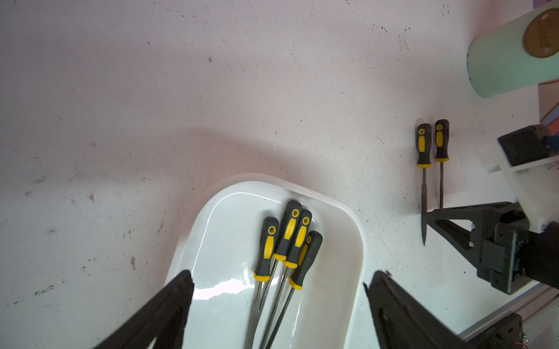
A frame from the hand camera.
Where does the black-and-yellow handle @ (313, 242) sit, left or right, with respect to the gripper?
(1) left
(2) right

(2)

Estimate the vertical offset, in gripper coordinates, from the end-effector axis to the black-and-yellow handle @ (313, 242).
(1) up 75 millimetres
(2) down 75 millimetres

(2)

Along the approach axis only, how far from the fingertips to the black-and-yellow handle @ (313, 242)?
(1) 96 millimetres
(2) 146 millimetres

(1)

